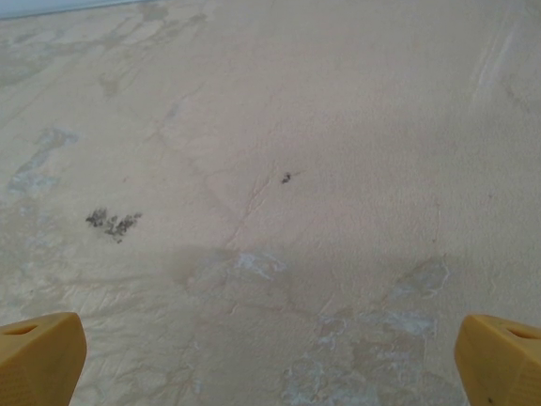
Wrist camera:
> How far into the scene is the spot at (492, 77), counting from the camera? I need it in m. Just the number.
0.24
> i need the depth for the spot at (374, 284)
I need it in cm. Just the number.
17
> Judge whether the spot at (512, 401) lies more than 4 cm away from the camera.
yes
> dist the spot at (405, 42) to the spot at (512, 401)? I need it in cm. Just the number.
26
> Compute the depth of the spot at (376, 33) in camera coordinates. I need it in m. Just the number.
0.29
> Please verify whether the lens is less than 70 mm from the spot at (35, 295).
no
